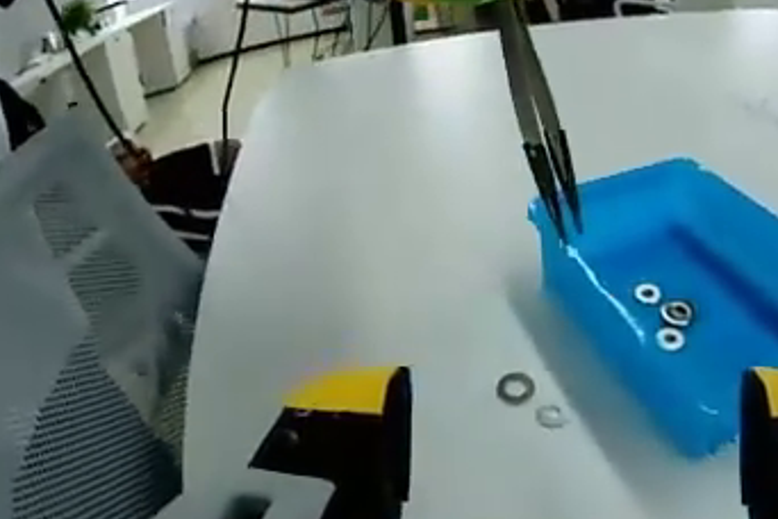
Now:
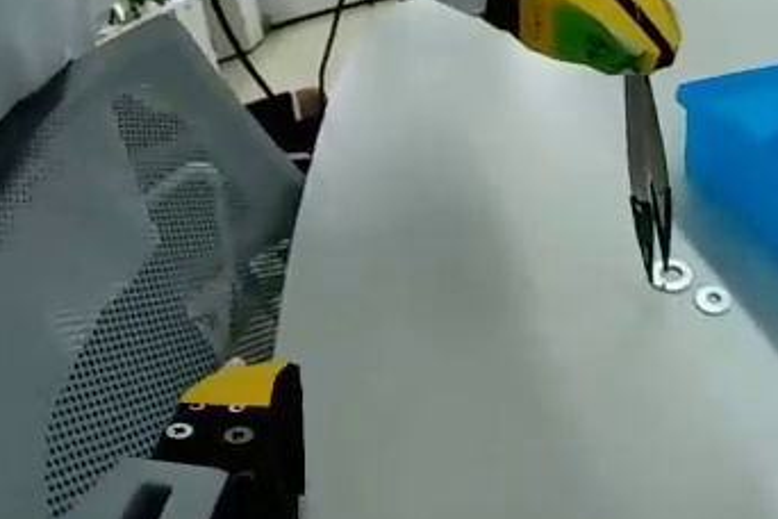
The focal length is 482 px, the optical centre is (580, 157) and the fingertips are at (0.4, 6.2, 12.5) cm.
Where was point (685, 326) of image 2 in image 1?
[526, 438]
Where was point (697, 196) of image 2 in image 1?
[552, 303]
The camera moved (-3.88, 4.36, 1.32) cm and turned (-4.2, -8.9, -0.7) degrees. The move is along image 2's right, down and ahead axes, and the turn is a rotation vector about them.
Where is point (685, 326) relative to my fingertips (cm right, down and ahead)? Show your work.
In image 1: (526, 438)
Lens distortion: too large to triangulate
Estimated depth ≈ 19.0 cm
Right of the camera ≈ 4.4 cm
Down from the camera ≈ 7.1 cm
From the fingertips = (right, down, depth) - fingertips = (4.4, 7.1, 19.0) - (0.4, 6.2, 12.5) = (4.0, 0.9, 6.5) cm
Between the fingers? no
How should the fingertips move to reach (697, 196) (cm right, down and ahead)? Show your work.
In image 1: (552, 303)
Lens distortion: small
Corrected for the turn = (552, 303) rotated by (4.2, 8.9, 0.7) degrees = (625, 266)
Shift in x = 625 - 697 = -72 px
Pixels from centre = 625 - 580 = 45 px
Depth = (focal length * move right - pixels from centre * move ahead) / shift = (482 * (-3.88) - 45 * 1.32) / (-72) = (-1870.16 - 59.4) / (-72) = -1929.56 / (-72) = 26.8 cm
Right of the camera ≈ 6.7 cm
Down from the camera ≈ 2.2 cm
From the fingertips = (right, down, depth) - fingertips = (6.7, 2.2, 26.8) - (0.4, 6.2, 12.5) = (6.3, -4.0, 14.3) cm
Between the fingers? no
